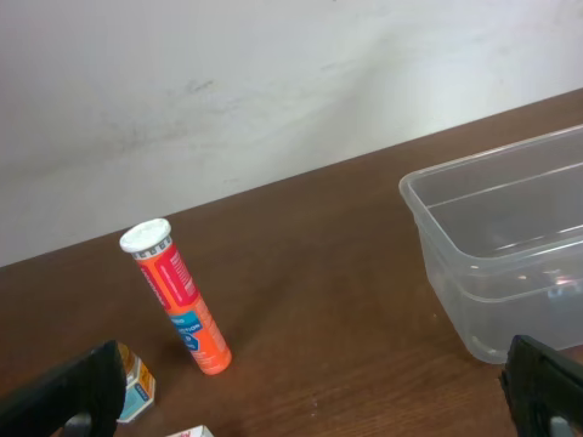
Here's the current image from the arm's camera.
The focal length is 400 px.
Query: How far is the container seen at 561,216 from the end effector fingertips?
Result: About 33.6 cm
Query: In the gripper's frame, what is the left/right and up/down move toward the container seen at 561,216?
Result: Right: 21.7 cm / down: 7.9 cm
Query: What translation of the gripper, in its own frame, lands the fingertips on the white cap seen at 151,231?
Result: Left: 11.1 cm / down: 5.1 cm / forward: 16.2 cm
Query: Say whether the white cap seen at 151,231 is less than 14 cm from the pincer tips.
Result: Nope
